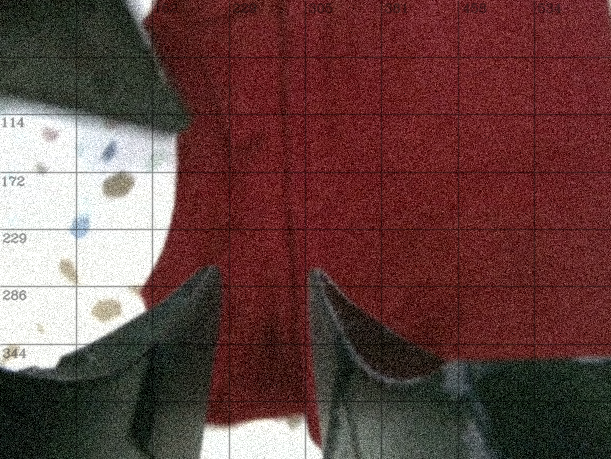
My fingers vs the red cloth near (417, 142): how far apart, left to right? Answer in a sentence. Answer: I need to move sideways to line up with the red cloth near (417, 142), and the move is 7.6 cm to the right.
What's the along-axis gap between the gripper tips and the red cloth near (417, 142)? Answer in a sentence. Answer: Looking down the gripper's axis, the fingertips are behind the red cloth near (417, 142) by 8.5 cm.
